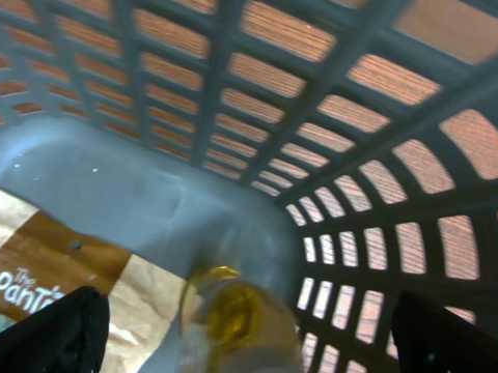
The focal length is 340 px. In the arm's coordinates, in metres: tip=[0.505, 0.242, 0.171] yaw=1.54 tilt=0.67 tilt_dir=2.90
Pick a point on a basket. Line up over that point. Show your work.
Basket: at (184, 119)
Where the gripper would land: (206, 274)
Offset right in the picture ≈ -0.019 m
Offset up in the picture ≈ 0.082 m
Picture right, in the arm's axes = (cos(yaw), sin(yaw)) = (cos(1.54), sin(1.54)) = (0.031, 1.000)
Picture up, in the arm's axes = (-sin(yaw), cos(yaw)) = (-1.000, 0.031)
Move = offset right · picture right + offset up · picture up = -0.019 · (0.031, 1.000) + 0.082 · (-1.000, 0.031) = (-0.083, -0.016) m
Goal = tip + move = (0.505, 0.242) + (-0.083, -0.016) = (0.422, 0.226) m
Length of the move = √((-0.083)² + (-0.016)²) = 0.085 m
Lined up to begin with (within 0.02 m)? 0.085 ≥ 0.02, so no
